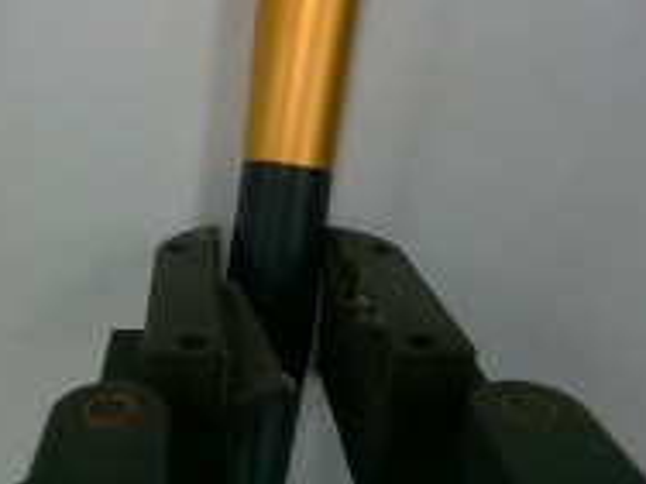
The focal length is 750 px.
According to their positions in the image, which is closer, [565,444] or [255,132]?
[565,444]

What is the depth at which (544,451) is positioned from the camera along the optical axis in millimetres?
64

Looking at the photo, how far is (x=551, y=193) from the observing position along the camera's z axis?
0.377 ft

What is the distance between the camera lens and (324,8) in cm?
8.8

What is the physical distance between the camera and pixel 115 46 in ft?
0.34

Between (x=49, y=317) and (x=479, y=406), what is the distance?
6.3 cm

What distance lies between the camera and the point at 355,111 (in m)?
0.11

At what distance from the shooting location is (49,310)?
10.3 cm

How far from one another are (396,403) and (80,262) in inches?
2.08

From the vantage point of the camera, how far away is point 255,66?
0.09m

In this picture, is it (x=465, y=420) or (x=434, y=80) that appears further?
(x=434, y=80)

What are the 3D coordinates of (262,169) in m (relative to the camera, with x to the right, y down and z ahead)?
(-0.008, -0.009, 0.091)

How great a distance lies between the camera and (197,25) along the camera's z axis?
0.343ft

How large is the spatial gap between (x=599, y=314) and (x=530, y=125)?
0.03m

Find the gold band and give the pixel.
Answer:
(314, 1)

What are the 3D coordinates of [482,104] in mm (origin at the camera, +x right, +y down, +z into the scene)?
(23, -20, 112)

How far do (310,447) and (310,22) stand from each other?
2.31 inches
